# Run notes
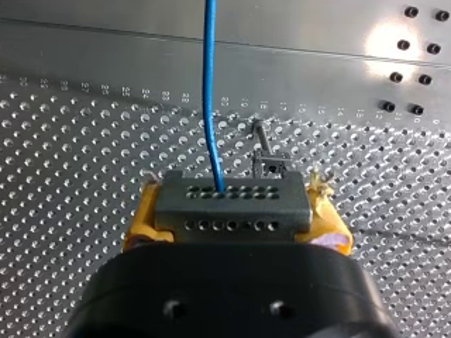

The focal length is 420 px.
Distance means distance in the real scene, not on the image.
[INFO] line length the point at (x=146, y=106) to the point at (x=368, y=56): 23 cm
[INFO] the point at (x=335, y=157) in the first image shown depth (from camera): 45 cm
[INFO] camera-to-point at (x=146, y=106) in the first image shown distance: 43 cm
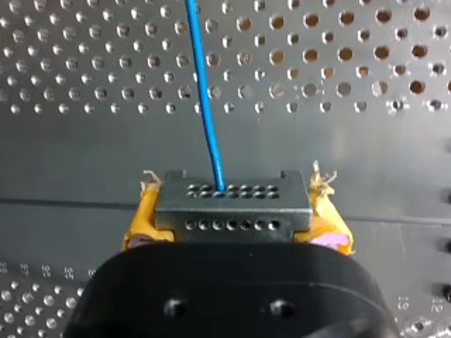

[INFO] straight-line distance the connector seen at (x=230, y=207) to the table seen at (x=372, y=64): 17 cm
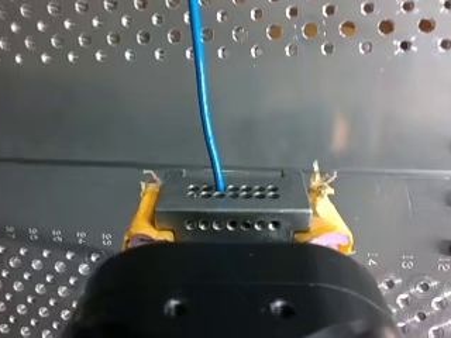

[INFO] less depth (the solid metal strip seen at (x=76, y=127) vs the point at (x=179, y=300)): the point at (x=179, y=300)
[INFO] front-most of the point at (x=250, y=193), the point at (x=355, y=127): the point at (x=250, y=193)
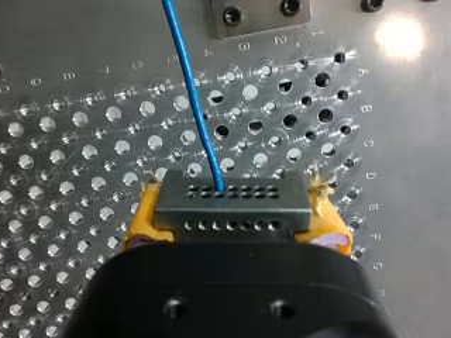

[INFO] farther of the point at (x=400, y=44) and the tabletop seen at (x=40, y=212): the tabletop seen at (x=40, y=212)
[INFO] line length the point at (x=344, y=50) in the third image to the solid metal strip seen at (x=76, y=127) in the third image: 18 cm
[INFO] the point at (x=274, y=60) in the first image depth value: 42 cm
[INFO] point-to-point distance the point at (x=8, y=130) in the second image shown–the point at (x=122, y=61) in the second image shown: 10 cm
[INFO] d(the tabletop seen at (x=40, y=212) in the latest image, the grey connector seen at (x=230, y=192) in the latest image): 19 cm
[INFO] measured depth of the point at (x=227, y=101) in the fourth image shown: 24 cm
